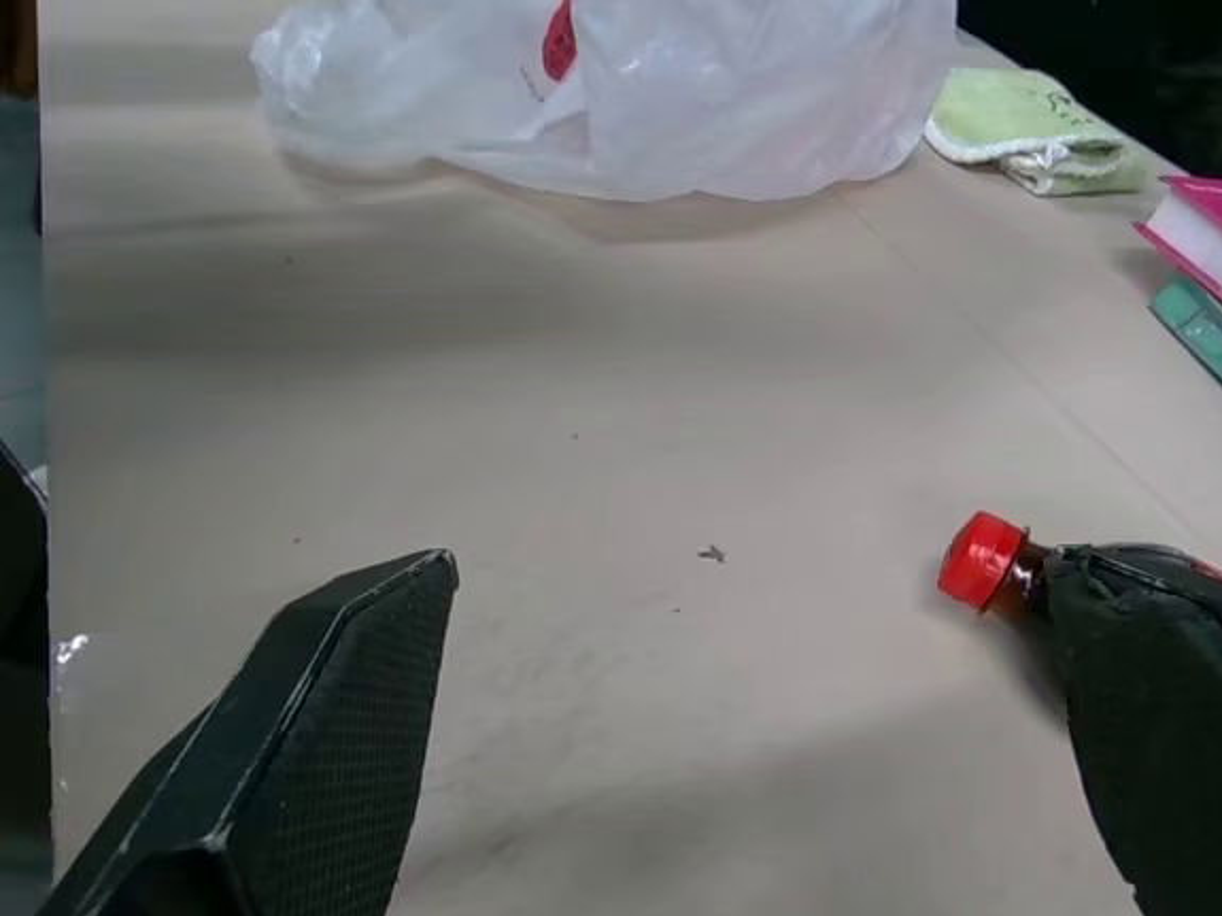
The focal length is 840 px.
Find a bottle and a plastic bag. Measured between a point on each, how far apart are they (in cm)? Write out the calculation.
Bottle: pixel (1212, 696), depth ≈ 6.8 cm
Plastic bag: pixel (591, 96), depth ≈ 34.9 cm
Difference in the image plane ≈ 20.4 cm
Depth difference = 34.9 - 6.8 = 28.1 cm
Total distance = √(difference in the image plane² + depth difference²) = √(20.4² + 28.1²) = 34.7 cm
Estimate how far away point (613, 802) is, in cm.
20.0
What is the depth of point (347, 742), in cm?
7.0
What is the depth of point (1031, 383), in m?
0.383
